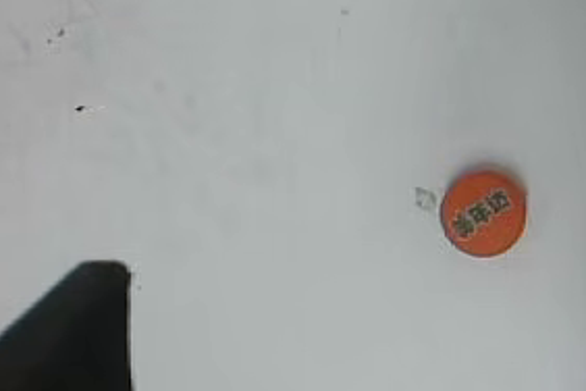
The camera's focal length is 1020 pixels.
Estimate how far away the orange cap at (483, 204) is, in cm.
34.0
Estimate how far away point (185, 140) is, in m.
0.373
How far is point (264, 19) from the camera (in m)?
0.371
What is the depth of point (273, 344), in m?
0.362
